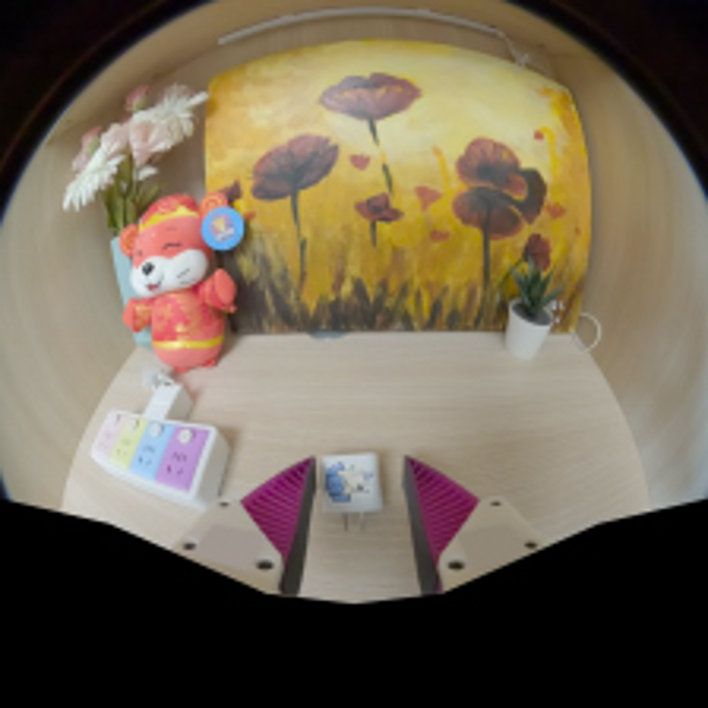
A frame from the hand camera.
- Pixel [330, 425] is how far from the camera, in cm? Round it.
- 25 cm
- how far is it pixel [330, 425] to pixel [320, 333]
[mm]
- 138 mm
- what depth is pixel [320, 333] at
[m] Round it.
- 0.35 m
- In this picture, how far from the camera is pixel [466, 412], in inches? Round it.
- 10 in
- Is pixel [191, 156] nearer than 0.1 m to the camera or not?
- no
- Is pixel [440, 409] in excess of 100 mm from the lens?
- yes
